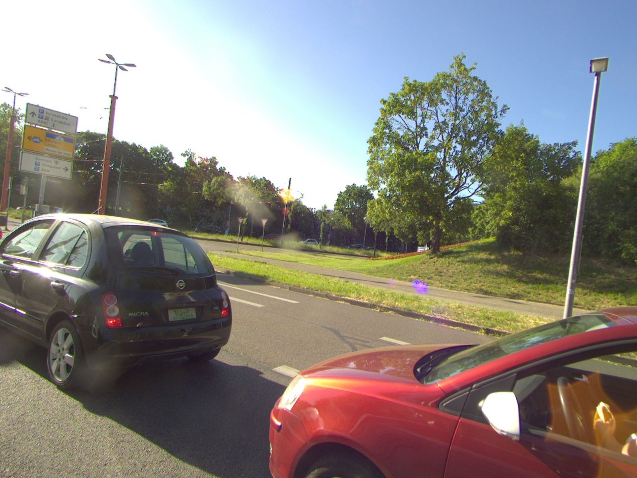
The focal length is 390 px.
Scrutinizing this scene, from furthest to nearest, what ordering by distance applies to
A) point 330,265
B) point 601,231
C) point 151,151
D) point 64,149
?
point 151,151
point 330,265
point 64,149
point 601,231

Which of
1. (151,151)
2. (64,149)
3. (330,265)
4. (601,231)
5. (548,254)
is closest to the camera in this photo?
(601,231)

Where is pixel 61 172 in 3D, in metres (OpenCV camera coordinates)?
(-13.43, -3.36, 21.37)

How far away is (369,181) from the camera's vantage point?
82.6 feet

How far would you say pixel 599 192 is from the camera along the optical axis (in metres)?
20.3

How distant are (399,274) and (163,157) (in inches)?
2551

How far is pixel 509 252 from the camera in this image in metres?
20.9

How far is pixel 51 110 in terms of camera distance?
21.1 m

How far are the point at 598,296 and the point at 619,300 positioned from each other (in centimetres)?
72

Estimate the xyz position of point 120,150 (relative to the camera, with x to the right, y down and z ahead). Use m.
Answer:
(-33.31, -14.30, 68.24)

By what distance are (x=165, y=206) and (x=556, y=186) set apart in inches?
2651

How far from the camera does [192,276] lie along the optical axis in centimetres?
409

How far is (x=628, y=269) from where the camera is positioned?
1650 centimetres

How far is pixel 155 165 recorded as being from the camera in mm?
72595

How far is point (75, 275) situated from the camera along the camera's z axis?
3711 millimetres

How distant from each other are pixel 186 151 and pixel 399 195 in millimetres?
64552

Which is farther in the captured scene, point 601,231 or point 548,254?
point 548,254

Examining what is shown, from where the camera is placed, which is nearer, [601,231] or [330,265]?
[601,231]

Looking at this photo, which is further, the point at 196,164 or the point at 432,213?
the point at 196,164

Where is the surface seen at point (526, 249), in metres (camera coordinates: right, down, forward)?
(10.83, 0.51, 19.88)

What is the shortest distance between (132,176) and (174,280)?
66960 mm

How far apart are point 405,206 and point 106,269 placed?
20065mm

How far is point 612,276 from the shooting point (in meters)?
16.2
